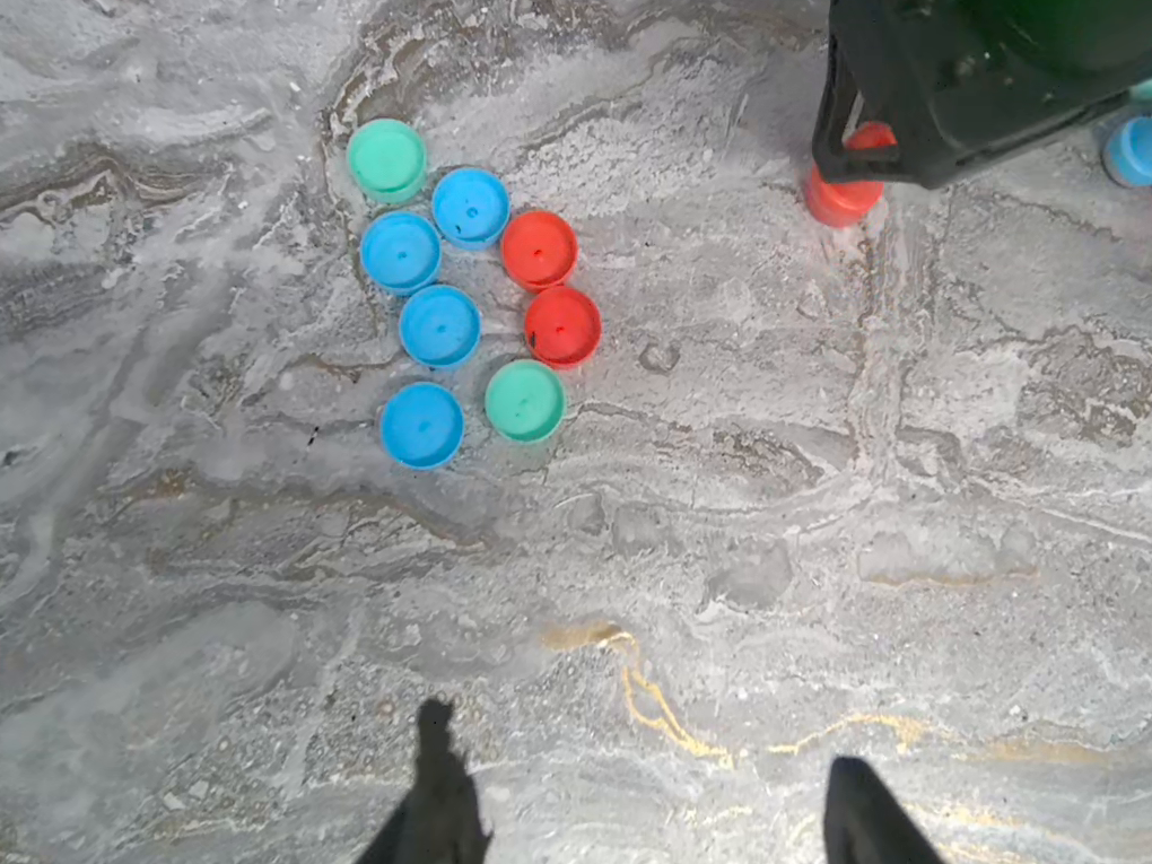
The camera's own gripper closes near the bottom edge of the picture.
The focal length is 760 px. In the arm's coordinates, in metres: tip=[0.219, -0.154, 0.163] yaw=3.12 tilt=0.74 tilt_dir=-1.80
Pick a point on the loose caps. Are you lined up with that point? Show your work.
Loose caps: pixel (438, 326)
Going straight down, the gripper lands at: (560, 670)
Gap right in the image ≈ -0.044 m
Gap up in the image ≈ 0.103 m
Image right, in the arm's axes = (cos(yaw), sin(yaw)) = (cos(3.12), sin(3.12)) = (-1.000, 0.022)
Image up, in the arm's axes = (-sin(yaw), cos(yaw)) = (-0.022, -1.000)
Move = gap right * image right + gap up * image up = -0.044 * (-1.000, 0.022) + 0.103 * (-0.022, -1.000) = (0.042, -0.104) m
New position = tip + move = (0.219, -0.154) + (0.042, -0.104) = (0.261, -0.258) m
Length of the move = sqrt(0.042^2 + (-0.104)^2) = 0.112 m
Lined up (within 0.02 m)? 0.112 >= 0.02, so no
